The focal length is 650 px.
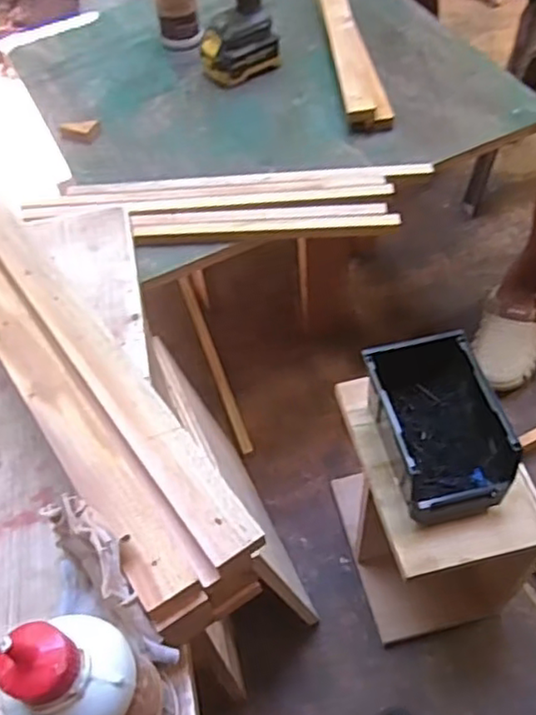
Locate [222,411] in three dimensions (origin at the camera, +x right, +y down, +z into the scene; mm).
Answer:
(-89, 109, 1286)

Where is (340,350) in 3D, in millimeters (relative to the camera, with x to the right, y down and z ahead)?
(151, -13, 1346)

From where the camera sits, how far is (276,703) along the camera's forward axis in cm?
93.4

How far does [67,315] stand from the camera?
0.593 meters

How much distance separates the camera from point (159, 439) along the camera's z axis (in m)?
0.500

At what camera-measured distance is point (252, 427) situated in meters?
1.247

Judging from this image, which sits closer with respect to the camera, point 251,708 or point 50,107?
point 251,708

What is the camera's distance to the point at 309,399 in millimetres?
1302

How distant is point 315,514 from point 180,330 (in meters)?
0.522

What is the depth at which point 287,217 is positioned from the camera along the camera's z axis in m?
0.898

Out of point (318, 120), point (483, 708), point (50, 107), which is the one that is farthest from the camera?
point (50, 107)

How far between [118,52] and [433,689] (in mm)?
1205

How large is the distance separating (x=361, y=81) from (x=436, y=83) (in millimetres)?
141

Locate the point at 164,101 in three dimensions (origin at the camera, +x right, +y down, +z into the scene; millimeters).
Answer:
(-168, -414, 1119)

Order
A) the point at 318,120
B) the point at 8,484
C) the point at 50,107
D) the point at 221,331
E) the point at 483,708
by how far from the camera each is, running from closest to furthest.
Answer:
the point at 8,484, the point at 483,708, the point at 318,120, the point at 50,107, the point at 221,331

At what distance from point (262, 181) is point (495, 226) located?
885 millimetres

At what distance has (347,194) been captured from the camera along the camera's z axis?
90.3 centimetres

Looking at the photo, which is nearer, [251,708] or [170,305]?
[251,708]

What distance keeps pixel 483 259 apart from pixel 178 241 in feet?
2.936

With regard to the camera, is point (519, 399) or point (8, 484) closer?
point (8, 484)

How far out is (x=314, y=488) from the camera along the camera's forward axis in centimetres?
117.6

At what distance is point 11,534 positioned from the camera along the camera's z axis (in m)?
0.542

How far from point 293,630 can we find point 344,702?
131 mm
